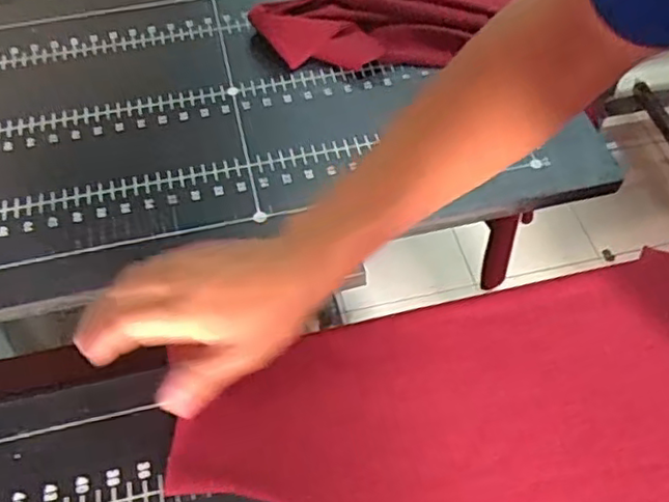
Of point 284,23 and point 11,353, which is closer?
point 11,353

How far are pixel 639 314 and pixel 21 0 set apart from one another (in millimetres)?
794

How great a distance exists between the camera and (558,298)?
508mm

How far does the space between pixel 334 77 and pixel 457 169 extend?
0.893 ft

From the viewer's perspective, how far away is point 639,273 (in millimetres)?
533

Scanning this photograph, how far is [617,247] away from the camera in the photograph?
5.424 ft

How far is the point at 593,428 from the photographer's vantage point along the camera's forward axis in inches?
17.66

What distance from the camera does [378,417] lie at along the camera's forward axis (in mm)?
459

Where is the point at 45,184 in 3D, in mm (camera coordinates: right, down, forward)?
(-256, -60, 593)

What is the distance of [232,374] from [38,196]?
0.277 metres

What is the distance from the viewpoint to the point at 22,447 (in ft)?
1.490

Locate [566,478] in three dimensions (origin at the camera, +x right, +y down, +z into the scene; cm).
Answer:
(15.2, 14.8, 43.2)

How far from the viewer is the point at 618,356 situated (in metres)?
0.477

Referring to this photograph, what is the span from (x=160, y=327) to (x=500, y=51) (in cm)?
27.6

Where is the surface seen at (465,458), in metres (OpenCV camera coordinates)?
(0.087, 0.138, 0.442)

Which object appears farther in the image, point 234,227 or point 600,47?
point 234,227

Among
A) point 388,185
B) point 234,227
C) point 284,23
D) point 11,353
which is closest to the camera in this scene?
point 388,185

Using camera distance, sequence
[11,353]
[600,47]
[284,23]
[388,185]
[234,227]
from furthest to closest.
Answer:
[284,23], [11,353], [234,227], [388,185], [600,47]

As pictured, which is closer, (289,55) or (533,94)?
(533,94)

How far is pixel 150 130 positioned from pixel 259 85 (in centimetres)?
11.5

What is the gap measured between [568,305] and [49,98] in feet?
1.790

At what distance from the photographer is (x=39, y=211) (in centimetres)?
57.5

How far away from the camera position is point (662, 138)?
5.882ft
